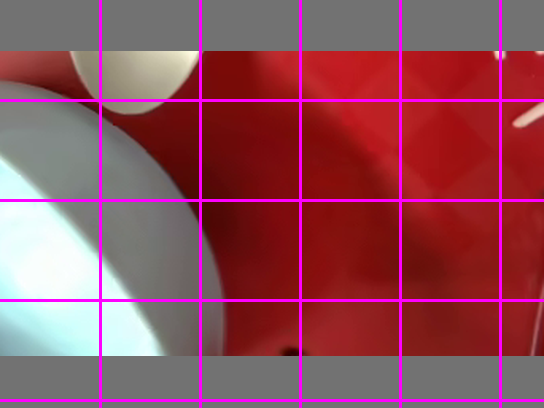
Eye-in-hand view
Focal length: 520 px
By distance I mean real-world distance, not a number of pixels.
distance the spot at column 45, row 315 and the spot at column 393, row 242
3.6in
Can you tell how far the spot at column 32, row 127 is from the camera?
3.2in
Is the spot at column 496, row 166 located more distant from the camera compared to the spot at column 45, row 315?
Nope
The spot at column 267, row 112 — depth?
4.0in
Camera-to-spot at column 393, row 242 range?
4.2in
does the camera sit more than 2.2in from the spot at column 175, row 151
Yep
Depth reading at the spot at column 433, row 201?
4.0in
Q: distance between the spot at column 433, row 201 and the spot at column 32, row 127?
2.9in
